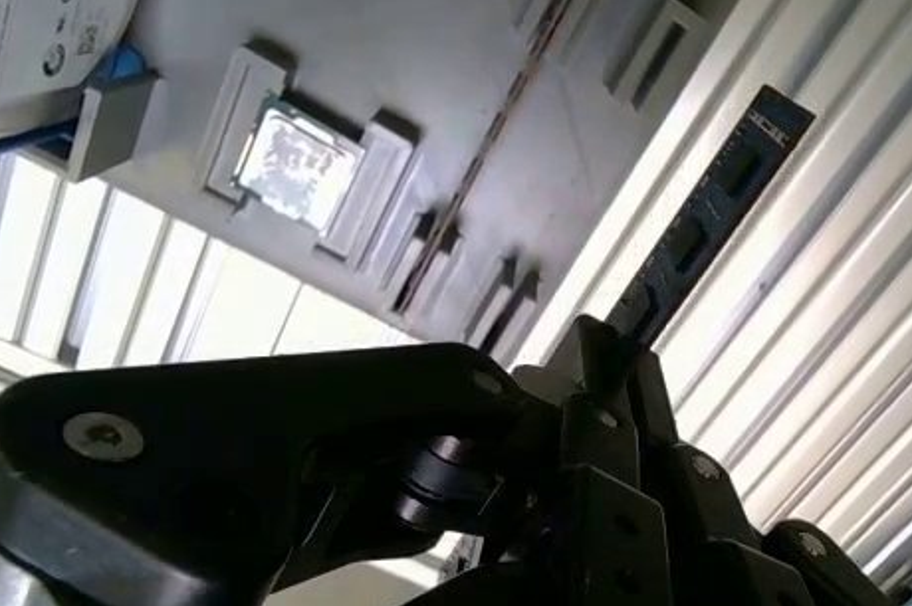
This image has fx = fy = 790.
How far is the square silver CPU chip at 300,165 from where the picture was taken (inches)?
approximately 10.8 inches
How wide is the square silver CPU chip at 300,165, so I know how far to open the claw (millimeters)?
approximately 37 millimeters
